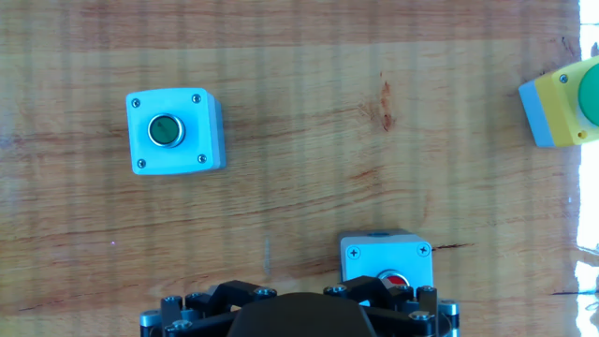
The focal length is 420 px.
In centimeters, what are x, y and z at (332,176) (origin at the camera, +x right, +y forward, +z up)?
(3.1, 45.0, -0.2)

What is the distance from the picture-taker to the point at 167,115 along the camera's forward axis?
1.193ft

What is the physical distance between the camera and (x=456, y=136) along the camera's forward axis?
0.451 m

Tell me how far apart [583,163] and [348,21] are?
293mm

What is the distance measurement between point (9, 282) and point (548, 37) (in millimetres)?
626

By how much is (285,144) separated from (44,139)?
0.253 metres

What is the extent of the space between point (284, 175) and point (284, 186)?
12mm

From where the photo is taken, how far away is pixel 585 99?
0.364 m

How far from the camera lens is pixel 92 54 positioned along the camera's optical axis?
0.443m

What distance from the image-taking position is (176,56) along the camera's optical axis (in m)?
0.445

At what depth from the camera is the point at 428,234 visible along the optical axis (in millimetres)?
453

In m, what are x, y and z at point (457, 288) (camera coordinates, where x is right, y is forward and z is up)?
(0.165, 0.455, -0.122)

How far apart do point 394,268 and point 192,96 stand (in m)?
0.232

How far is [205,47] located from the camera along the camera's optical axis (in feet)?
1.460

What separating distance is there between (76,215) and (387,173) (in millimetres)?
332

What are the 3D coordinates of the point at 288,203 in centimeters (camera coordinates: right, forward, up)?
(-1.6, 45.0, -3.1)

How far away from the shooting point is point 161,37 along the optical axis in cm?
44.4

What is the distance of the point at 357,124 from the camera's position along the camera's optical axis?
44.9 cm
